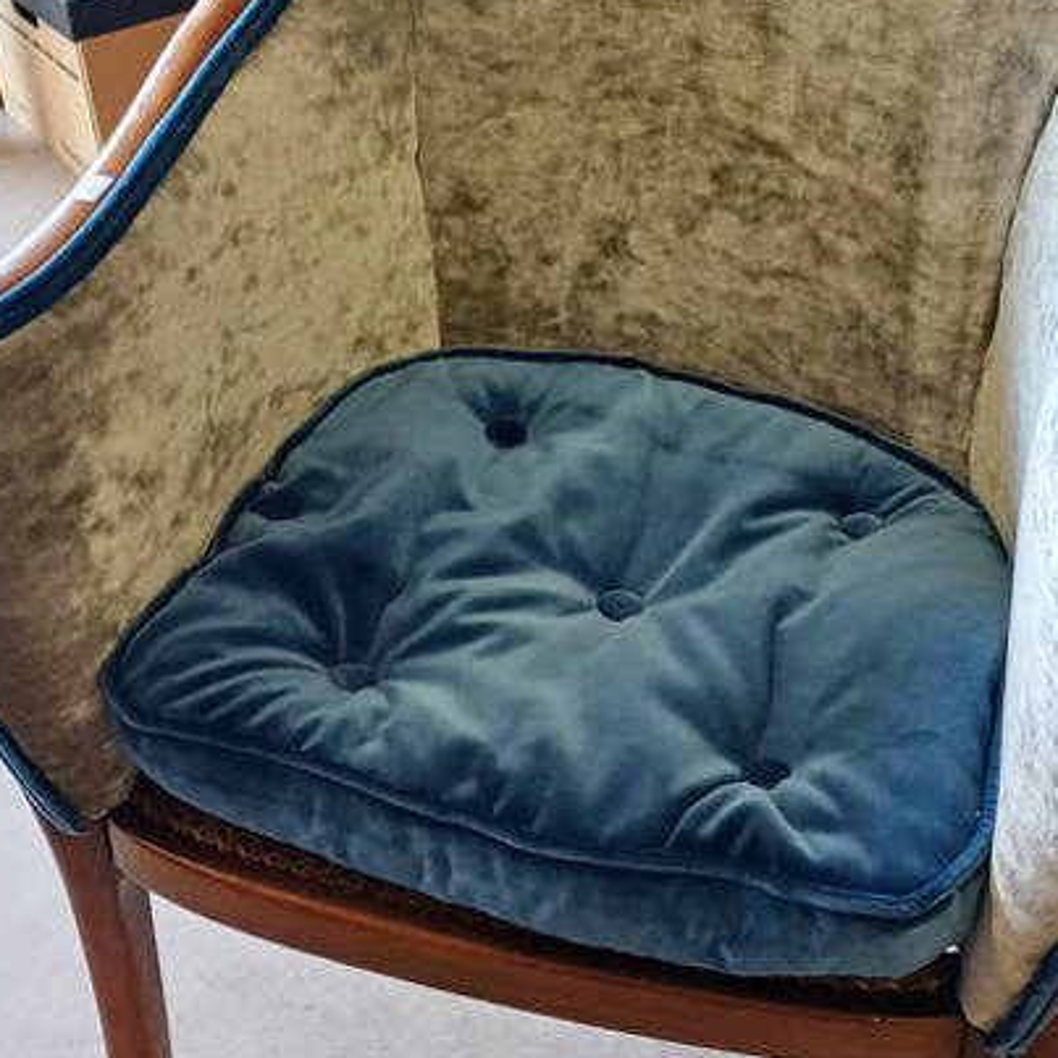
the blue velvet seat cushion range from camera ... 1.52 metres.
